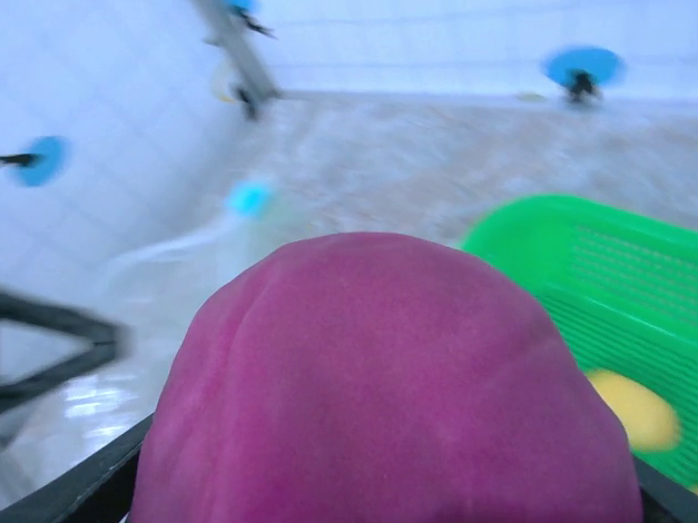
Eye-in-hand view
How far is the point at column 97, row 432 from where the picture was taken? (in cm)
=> 55.2
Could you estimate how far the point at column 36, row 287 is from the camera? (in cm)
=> 63.4
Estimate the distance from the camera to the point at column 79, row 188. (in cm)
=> 65.0
